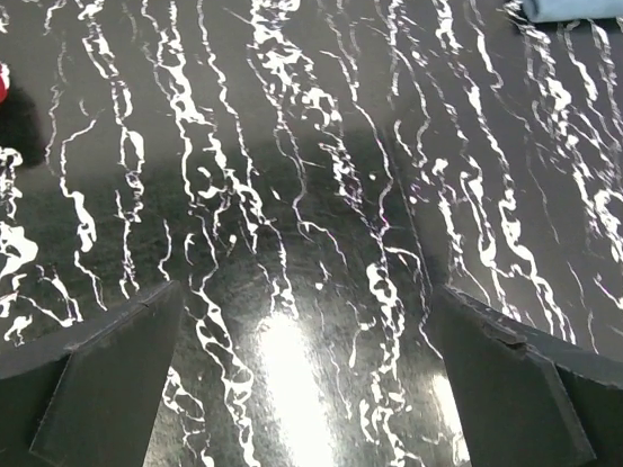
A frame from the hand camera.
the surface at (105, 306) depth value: 35.8 centimetres
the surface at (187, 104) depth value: 41.4 centimetres
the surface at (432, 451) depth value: 40.1 centimetres
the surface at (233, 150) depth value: 41.5 centimetres
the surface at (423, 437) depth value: 40.2 centimetres
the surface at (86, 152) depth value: 38.1 centimetres
